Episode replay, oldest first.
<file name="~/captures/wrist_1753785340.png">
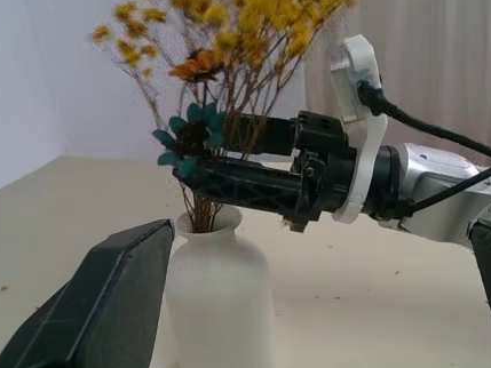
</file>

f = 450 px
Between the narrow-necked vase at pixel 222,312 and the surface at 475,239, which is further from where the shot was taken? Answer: the narrow-necked vase at pixel 222,312
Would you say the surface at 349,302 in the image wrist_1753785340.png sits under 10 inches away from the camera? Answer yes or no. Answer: no
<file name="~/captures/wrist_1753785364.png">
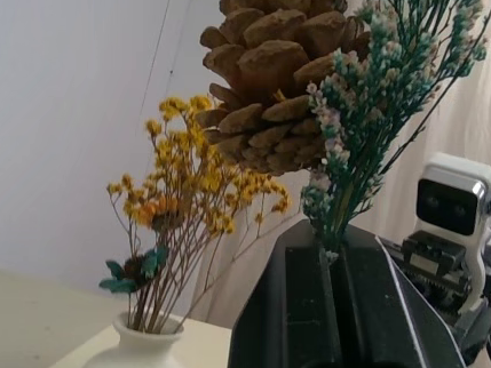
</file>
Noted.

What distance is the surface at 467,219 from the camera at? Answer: approx. 10.6 inches
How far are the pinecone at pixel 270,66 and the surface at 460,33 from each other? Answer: approx. 1.6 inches
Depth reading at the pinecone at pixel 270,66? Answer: approx. 4.1 inches
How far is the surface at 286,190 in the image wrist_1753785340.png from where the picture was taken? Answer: approx. 10.5 inches
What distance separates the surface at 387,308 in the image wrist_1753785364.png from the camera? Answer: approx. 2.5 inches
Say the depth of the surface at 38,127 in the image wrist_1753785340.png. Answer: approx. 34.5 inches
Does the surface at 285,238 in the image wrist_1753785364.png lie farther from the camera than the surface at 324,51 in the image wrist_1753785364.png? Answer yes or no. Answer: no
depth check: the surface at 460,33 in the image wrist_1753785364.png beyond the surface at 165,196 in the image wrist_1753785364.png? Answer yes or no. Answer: no
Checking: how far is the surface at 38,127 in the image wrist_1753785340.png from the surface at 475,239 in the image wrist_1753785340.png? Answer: approx. 35.5 inches
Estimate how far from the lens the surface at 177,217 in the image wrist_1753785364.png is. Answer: approx. 12.0 inches
